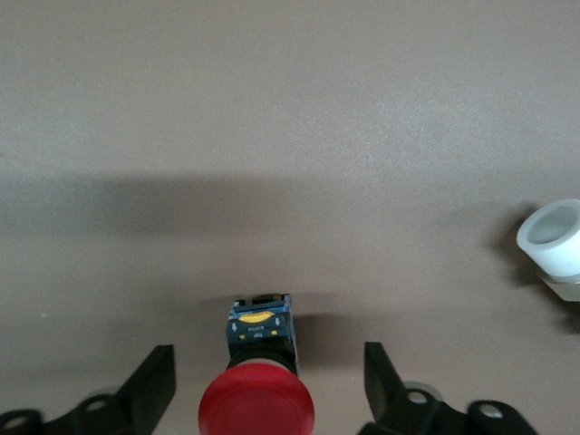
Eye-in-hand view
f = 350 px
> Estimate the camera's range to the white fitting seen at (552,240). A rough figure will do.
~6 inches.
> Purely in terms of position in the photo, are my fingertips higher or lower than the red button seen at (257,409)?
Higher.
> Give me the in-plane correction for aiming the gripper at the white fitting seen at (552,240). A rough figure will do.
5 inches right, 2 inches up.
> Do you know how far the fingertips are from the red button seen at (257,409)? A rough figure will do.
~2 inches.
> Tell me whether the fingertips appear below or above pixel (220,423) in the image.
Above.
